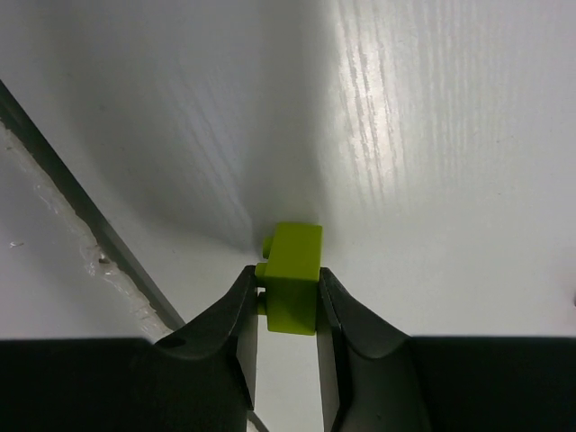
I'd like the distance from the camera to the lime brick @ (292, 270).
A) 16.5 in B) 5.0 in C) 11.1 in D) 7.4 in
B
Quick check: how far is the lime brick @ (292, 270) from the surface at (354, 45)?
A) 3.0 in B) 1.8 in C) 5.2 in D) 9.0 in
A
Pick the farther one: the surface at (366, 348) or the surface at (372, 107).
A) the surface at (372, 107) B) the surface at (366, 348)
A
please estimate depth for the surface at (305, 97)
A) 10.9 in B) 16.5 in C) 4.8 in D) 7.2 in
C
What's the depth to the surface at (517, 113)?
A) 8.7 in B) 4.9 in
B
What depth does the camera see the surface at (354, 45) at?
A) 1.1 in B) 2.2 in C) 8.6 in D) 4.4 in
D
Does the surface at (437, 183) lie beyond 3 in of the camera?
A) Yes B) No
A
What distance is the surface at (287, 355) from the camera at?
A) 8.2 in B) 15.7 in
A
